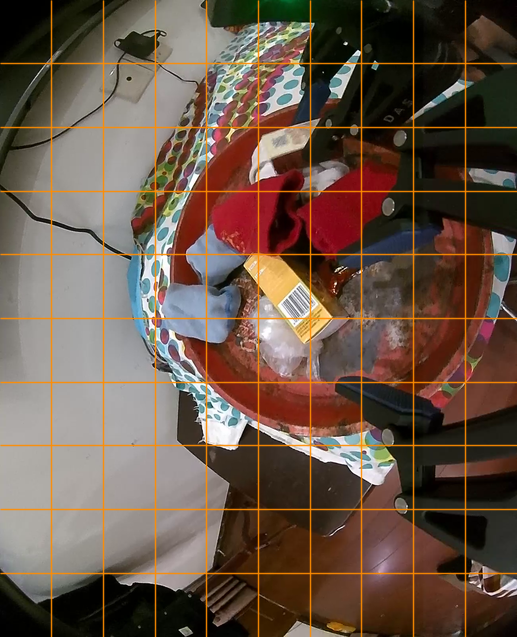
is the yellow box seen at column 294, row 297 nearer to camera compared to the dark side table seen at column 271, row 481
Yes.
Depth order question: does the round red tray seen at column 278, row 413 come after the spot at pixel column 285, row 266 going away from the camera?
Yes.
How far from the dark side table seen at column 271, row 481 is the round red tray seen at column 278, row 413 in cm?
About 33.7 centimetres.
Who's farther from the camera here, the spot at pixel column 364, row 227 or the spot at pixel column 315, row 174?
The spot at pixel column 315, row 174.
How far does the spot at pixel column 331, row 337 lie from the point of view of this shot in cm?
About 21.7 centimetres.
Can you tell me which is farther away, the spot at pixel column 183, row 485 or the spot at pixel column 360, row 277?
The spot at pixel column 183, row 485.
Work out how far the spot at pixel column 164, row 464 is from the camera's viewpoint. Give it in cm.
About 59.6 centimetres.
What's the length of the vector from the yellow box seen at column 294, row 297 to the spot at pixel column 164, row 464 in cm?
About 70.4 centimetres.
